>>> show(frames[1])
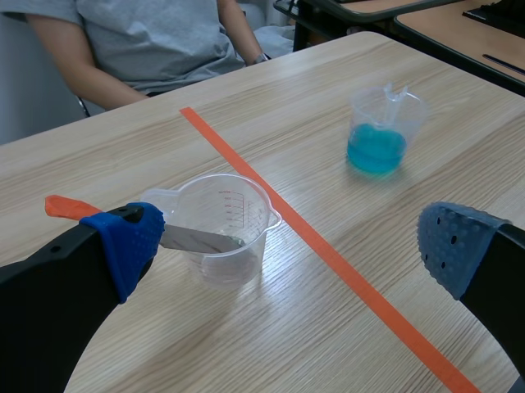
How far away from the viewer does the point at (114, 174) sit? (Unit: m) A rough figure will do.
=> 0.43 m
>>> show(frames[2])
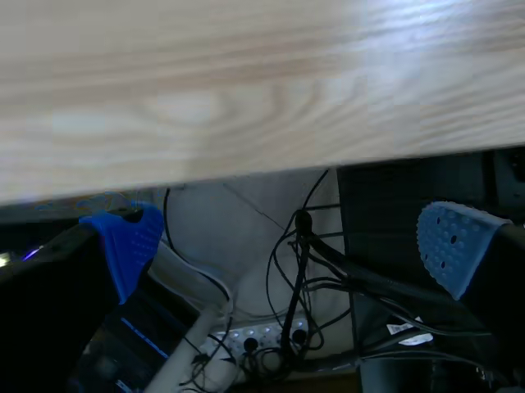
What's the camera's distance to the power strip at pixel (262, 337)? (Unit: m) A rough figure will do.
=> 0.84 m
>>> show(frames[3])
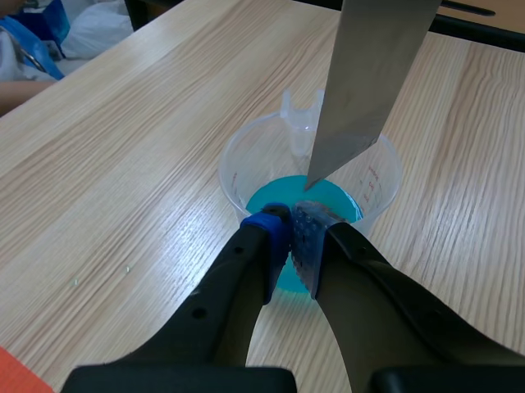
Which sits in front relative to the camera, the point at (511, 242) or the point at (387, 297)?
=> the point at (387, 297)
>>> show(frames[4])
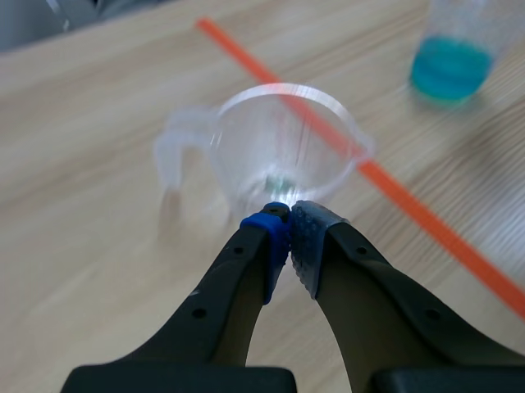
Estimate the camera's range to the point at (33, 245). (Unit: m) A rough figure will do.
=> 0.25 m
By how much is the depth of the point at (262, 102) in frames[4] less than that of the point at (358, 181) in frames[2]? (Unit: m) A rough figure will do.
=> 0.13 m
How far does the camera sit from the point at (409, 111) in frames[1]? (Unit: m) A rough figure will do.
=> 0.42 m
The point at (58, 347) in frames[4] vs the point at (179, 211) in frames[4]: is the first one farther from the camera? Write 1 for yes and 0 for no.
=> 0
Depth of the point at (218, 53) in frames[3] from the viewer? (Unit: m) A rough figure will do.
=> 0.39 m
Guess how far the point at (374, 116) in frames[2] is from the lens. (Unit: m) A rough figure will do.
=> 0.13 m
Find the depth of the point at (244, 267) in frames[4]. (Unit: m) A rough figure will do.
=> 0.08 m
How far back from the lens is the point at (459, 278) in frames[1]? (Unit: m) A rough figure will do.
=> 0.09 m
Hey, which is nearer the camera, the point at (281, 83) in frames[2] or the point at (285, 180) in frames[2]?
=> the point at (281, 83) in frames[2]
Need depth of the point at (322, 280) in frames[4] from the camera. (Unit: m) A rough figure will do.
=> 0.10 m
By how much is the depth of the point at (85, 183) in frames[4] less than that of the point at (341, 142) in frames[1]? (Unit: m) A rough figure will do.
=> 0.20 m
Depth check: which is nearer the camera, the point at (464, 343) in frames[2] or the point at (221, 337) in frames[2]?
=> the point at (464, 343) in frames[2]
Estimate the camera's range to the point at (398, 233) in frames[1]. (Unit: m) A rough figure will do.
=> 0.38 m
